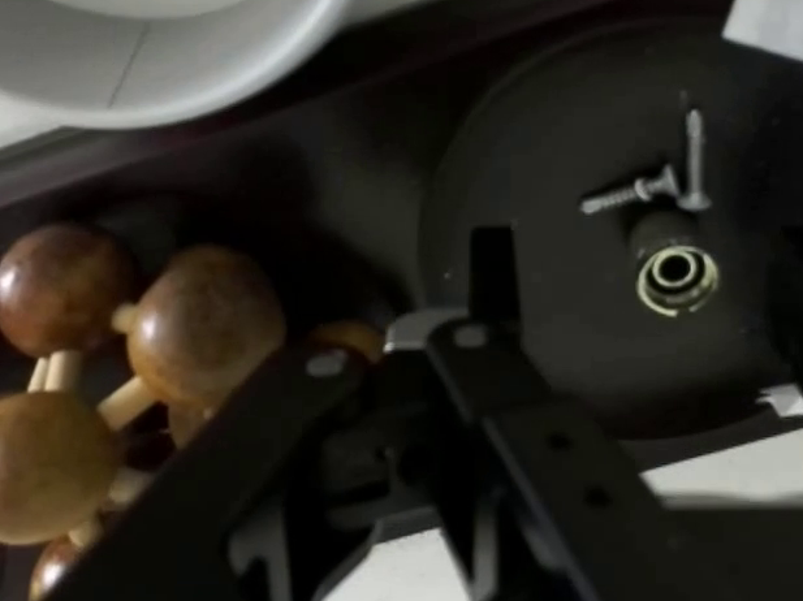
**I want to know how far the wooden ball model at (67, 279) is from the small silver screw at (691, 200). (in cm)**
Roughly 11.0 cm in a straight line.

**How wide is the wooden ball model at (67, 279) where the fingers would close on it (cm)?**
2.1 cm, roughly.

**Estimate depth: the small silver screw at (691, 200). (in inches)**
The depth is 7.0 in.

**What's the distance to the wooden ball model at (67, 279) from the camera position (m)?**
About 0.158 m from the camera.

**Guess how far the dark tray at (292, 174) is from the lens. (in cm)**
I'd say 17.2 cm.

